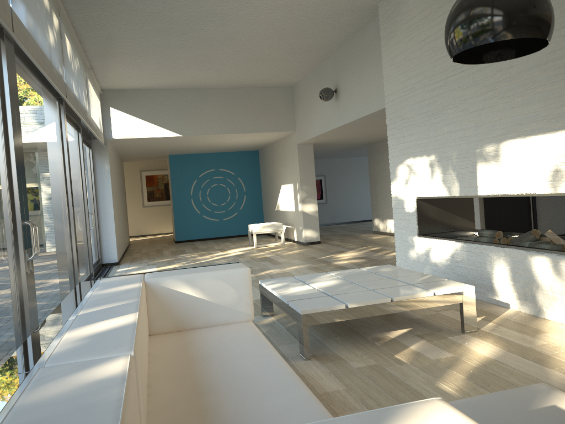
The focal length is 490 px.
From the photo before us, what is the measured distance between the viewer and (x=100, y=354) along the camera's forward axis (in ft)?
4.04

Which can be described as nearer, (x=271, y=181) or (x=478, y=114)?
(x=478, y=114)

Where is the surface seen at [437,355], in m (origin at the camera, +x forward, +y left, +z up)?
(2.88, -0.91, -0.88)

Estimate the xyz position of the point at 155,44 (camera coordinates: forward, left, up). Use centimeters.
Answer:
(626, 162, 206)

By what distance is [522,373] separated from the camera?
253 centimetres

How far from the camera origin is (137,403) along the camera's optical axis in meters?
1.16

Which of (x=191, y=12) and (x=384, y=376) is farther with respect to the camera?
(x=191, y=12)

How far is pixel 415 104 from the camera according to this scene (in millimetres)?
4891

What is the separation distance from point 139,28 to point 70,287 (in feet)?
9.96

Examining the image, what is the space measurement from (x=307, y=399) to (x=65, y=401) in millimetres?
806

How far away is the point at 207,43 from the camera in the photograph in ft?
20.9

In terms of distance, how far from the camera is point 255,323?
12.9 ft

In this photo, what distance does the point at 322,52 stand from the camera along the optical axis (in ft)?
23.7

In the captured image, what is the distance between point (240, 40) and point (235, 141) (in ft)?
13.3

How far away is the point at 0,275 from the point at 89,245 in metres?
4.13

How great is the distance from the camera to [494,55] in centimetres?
150

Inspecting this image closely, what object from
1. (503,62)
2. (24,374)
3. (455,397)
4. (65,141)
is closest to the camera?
(24,374)

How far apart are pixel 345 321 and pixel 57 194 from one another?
2.68 meters

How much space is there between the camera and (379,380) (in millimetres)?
2578

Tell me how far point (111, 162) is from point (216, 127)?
204 cm

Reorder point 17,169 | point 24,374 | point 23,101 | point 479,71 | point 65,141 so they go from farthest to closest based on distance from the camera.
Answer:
point 65,141 > point 479,71 > point 23,101 > point 17,169 > point 24,374

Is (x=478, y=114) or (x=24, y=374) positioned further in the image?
(x=478, y=114)

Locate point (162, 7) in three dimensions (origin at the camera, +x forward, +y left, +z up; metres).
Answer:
(5.09, 1.25, 2.06)
